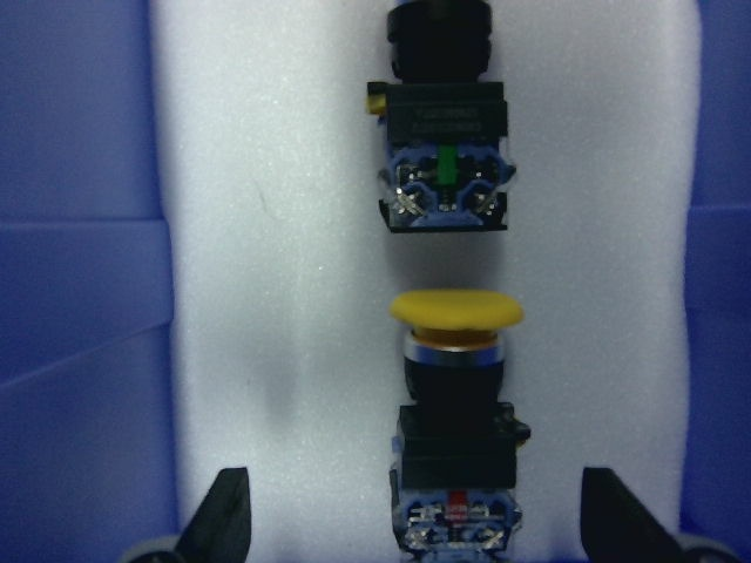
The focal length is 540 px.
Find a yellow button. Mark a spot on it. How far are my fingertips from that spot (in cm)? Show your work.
Where the fingertips would meet: pixel (420, 478), depth ≈ 16.0 cm
Yellow button: pixel (434, 310), depth ≈ 15.9 cm
Forward = object depth - fingertip depth = 15.9 - 16.0 = -0.1 cm
Right of the fingertips ≈ 0.4 cm
Down from the fingertips ≈ -5.0 cm
Distance = √(forward² + right² + down²) = √((-0.1)² + 0.4² + (-5.0)²) = 5.0 cm
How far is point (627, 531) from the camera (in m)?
0.119
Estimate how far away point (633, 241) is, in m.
0.178
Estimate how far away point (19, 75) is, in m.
0.110
